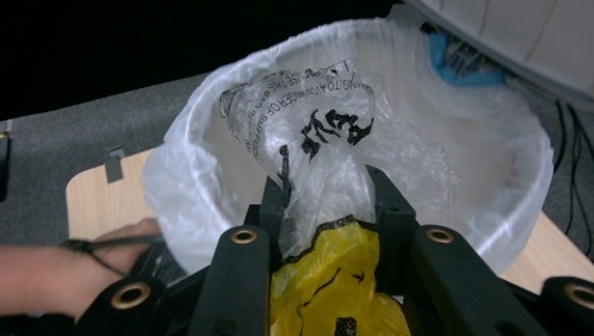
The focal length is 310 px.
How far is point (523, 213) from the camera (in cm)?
15.8
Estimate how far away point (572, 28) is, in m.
0.143
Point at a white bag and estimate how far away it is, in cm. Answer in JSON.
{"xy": [457, 143], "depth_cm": 23.4}
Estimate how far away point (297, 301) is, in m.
0.078
